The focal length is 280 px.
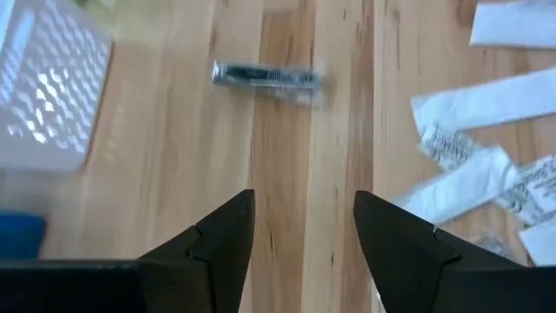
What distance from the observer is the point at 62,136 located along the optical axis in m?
0.206

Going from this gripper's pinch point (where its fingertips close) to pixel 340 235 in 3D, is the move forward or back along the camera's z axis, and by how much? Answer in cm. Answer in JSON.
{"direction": "forward", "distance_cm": 7.7}

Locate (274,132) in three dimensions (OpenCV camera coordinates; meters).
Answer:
(-0.004, -0.019, 0.208)

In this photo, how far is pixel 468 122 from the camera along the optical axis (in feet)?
0.603

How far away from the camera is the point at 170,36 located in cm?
24.3

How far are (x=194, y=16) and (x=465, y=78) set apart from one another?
219 millimetres

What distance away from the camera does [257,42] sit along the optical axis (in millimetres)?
226

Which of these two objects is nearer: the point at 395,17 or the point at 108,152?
the point at 395,17

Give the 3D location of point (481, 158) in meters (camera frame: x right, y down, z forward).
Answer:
(0.126, 0.000, 0.174)

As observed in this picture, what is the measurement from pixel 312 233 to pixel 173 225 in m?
0.103

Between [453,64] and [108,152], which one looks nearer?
[453,64]

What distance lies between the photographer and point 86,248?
0.719 ft

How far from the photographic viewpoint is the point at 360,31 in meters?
0.211

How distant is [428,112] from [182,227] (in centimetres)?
19.2

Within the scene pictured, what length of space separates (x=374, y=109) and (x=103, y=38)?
230 millimetres

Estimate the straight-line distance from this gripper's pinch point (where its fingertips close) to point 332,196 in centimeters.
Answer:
8.7

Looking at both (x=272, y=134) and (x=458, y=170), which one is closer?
(x=458, y=170)

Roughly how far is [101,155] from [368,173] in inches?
8.42

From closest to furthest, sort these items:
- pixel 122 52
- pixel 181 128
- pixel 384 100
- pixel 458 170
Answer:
pixel 458 170 < pixel 384 100 < pixel 181 128 < pixel 122 52

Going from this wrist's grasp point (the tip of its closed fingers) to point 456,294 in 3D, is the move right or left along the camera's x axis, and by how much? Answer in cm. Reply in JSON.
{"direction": "right", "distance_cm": 2.4}

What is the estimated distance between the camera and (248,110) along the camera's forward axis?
216mm

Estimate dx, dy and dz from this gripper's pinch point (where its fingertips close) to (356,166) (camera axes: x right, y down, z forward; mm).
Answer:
(42, -14, 83)

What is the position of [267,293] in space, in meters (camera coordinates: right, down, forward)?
(-0.009, 0.090, 0.188)

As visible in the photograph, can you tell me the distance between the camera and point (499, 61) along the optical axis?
18.8 centimetres

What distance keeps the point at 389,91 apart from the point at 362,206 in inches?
5.11

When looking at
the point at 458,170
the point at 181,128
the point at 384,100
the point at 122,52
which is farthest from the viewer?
the point at 122,52

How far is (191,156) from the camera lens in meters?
0.217
